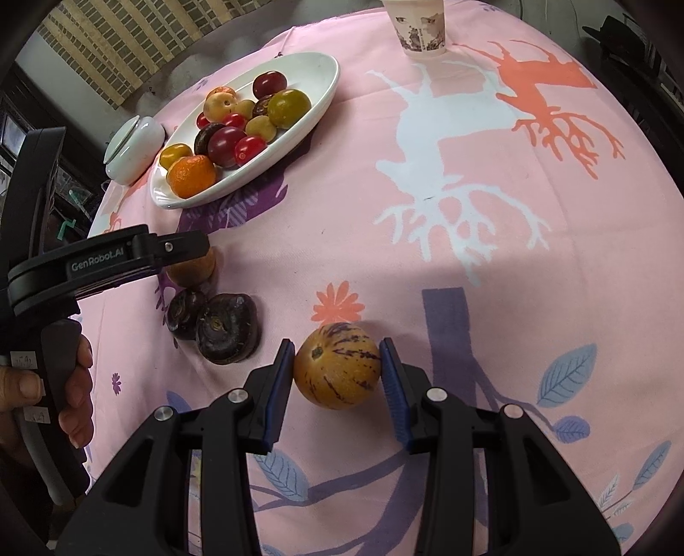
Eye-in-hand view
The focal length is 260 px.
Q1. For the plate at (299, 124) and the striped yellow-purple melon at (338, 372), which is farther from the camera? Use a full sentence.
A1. Of the plate at (299, 124) and the striped yellow-purple melon at (338, 372), the one with the larger depth is the plate.

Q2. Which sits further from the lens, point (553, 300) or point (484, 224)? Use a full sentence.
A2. Checking point (484, 224) against point (553, 300), the farther from the camera turns out to be point (484, 224).

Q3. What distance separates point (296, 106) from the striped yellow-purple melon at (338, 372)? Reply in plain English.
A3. Straight-line distance, point (296, 106) to the striped yellow-purple melon at (338, 372): 21.0 centimeters.

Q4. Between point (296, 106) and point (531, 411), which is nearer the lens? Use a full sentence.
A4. For point (531, 411) versus point (296, 106), closer to the camera is point (531, 411).

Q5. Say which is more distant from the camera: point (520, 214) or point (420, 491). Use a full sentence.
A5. Of the two, point (520, 214) and point (420, 491), the farther is point (520, 214).

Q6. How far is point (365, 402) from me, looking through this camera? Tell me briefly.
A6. Point (365, 402) appears at a camera distance of 13.3 centimeters.

